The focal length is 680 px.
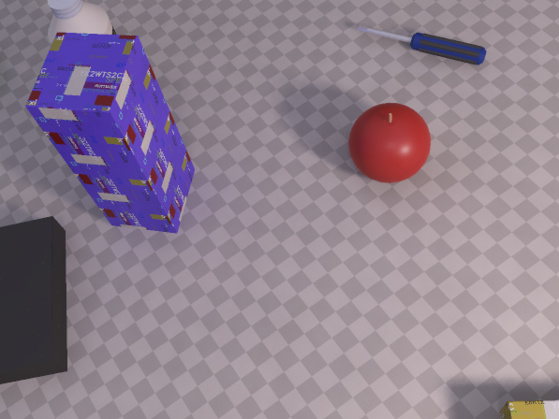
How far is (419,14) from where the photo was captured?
2.392 feet

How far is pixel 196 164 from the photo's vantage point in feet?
2.204

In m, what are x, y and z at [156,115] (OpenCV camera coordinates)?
(-0.101, -0.078, 0.555)

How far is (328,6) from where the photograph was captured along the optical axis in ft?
2.464

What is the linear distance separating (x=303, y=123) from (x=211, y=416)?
296 millimetres

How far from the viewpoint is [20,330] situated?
571 mm

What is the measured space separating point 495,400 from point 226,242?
26.2cm

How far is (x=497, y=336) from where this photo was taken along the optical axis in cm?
55.7

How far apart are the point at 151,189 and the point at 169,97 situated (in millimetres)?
184

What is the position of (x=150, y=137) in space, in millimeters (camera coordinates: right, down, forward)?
(-105, -59, 546)

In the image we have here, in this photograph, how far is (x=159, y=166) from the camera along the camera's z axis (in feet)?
1.879

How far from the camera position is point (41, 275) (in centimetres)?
59.4

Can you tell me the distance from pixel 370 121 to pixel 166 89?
9.58 inches

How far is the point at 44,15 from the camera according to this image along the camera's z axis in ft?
2.629

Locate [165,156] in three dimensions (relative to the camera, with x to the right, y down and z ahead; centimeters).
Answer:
(-9.9, -4.6, 58.4)

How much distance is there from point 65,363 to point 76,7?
32.8 cm

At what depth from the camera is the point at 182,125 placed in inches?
27.43
